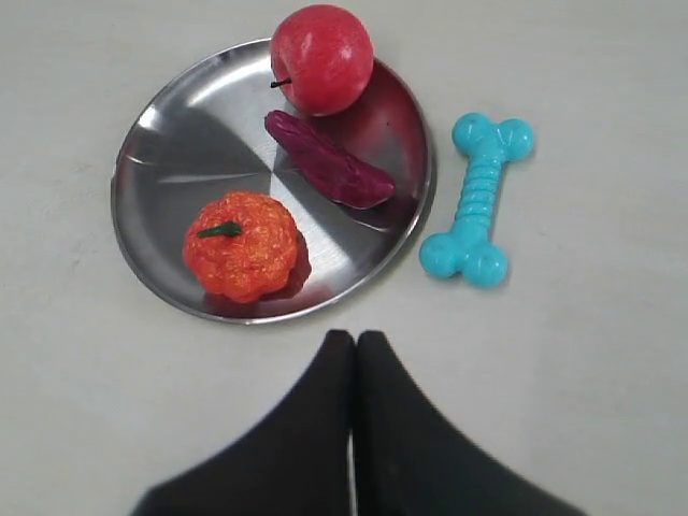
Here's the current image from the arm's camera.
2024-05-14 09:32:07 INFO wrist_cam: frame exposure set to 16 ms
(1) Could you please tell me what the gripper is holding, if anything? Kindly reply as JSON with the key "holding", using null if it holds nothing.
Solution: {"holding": null}
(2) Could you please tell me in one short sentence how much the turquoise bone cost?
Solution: I'm sorry, but I can't tell its price from the photo.
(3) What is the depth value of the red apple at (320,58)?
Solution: 0.390 m
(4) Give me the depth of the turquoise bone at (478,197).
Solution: 0.376 m
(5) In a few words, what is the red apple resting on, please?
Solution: The silver plate
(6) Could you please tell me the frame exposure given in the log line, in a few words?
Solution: 16 ms
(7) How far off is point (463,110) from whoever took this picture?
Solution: 0.432 m
